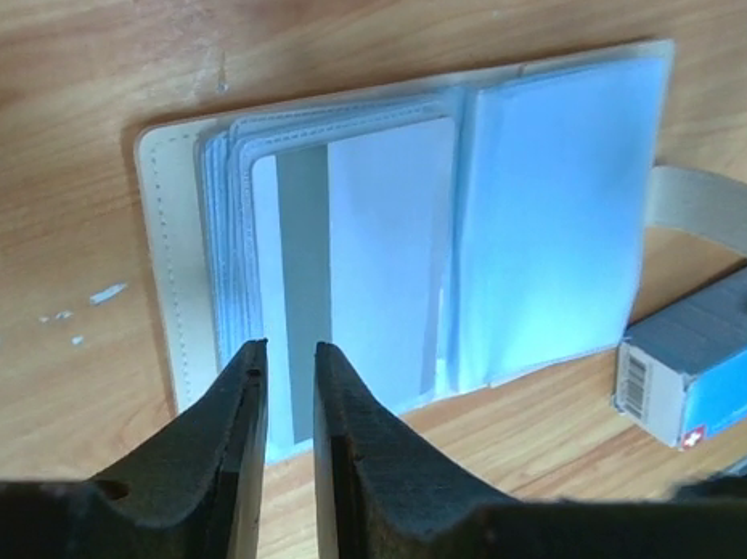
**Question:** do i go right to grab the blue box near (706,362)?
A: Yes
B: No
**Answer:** A

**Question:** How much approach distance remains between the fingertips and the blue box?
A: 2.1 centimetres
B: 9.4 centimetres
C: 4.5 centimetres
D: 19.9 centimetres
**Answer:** C

